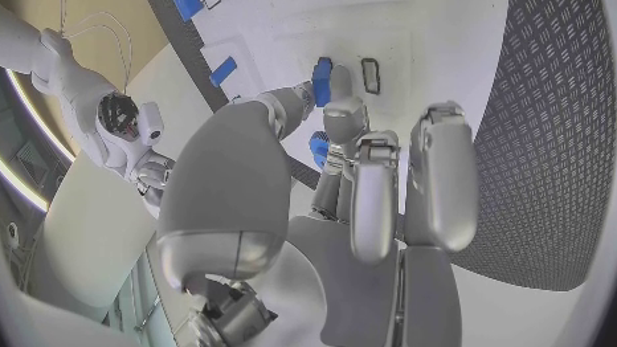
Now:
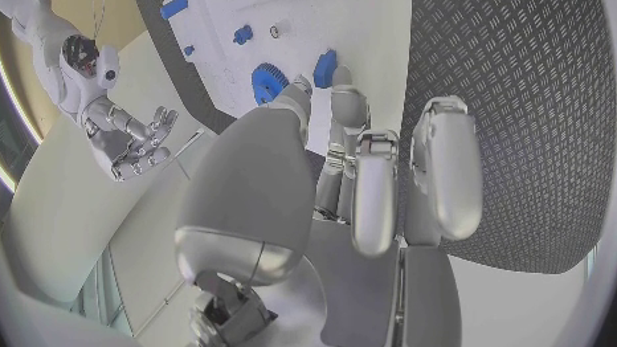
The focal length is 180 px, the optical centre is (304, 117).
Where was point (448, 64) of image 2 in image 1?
[488, 172]
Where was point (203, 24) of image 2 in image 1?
[255, 86]
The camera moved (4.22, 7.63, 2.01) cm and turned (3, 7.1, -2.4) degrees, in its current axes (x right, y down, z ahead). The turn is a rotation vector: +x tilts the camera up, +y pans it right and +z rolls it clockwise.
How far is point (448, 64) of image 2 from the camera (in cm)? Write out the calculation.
In image 1: (488, 172)
Lens distortion: too large to triangulate
Depth by eye ≈ 9.5 cm
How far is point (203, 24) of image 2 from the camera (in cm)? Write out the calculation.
In image 1: (255, 86)
Lens distortion: too large to triangulate
Depth by eye ≈ 20.9 cm
